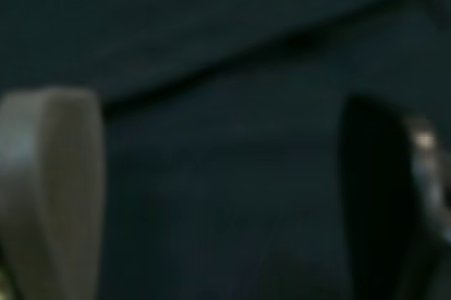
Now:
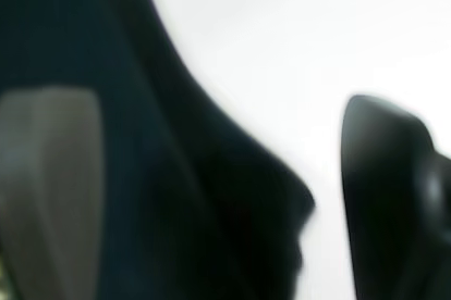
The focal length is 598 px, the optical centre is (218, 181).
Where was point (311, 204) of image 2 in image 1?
out of view
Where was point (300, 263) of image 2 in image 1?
out of view
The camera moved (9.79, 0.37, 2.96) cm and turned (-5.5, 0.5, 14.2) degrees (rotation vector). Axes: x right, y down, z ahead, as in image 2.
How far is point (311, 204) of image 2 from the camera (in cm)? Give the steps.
Match in image 1: out of view, so can't triangulate
Depth ≈ 14.9 cm
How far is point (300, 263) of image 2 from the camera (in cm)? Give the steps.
Match in image 1: out of view, so can't triangulate
Depth ≈ 14.6 cm
